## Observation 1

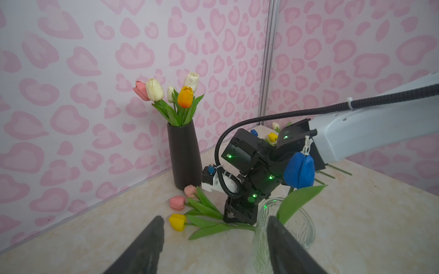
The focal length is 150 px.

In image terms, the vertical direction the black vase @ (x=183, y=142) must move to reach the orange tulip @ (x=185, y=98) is up.
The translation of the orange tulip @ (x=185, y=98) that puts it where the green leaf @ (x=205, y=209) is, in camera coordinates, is 36 mm to the right, 254 mm down and 87 mm forward.
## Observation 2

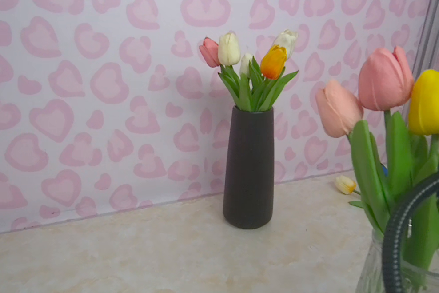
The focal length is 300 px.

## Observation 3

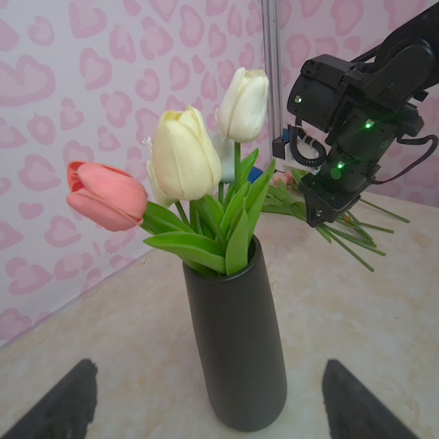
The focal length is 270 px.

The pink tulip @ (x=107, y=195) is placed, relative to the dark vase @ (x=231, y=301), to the left in this shot.
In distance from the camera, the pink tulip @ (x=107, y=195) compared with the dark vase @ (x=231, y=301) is closer.
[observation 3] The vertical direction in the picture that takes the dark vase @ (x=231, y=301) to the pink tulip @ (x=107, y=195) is up.
